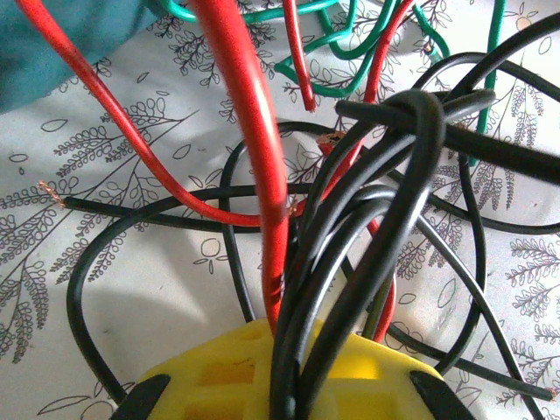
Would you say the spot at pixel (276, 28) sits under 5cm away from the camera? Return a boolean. False
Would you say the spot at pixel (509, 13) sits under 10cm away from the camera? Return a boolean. False
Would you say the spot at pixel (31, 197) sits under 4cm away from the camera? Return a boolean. False
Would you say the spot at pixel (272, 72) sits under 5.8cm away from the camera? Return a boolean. False
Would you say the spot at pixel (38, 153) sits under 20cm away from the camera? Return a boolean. True
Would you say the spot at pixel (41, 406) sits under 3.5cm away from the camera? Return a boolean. False
